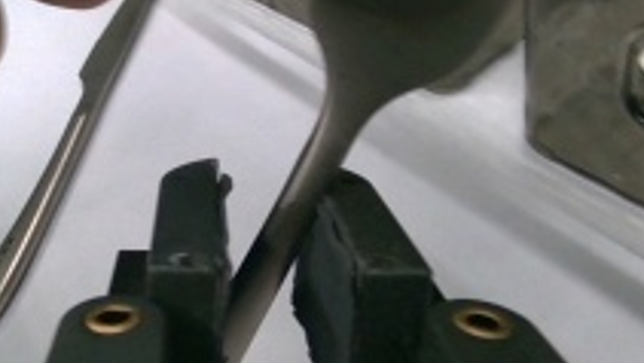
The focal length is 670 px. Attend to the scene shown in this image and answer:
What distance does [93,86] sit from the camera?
0.291 m

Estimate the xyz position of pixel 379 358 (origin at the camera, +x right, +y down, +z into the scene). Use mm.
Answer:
(7, 24, 93)

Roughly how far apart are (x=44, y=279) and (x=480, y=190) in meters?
0.151

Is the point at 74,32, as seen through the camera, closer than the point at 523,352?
No

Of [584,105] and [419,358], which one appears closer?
[419,358]

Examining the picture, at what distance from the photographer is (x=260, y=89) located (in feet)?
0.897

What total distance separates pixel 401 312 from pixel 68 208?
191 millimetres

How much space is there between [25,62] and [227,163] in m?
0.155

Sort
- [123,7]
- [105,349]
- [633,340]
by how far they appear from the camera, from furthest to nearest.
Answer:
1. [123,7]
2. [633,340]
3. [105,349]

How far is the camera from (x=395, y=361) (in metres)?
0.094

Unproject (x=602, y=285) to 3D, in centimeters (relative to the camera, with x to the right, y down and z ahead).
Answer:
(7.1, 2.7, 18.9)

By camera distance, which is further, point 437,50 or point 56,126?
point 56,126

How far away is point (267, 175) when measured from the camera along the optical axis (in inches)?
9.43

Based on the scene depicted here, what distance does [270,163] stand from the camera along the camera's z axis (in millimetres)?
243

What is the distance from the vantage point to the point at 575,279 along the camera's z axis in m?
0.191

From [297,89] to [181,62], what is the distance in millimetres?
64

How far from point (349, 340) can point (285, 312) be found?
0.359 ft

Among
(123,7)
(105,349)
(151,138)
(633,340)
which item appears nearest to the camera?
(105,349)

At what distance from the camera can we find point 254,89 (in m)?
0.274

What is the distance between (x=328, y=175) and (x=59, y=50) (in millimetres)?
268

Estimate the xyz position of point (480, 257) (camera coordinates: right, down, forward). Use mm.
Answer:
(43, 21, 201)

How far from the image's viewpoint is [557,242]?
0.656 feet

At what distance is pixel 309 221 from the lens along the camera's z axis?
112 millimetres
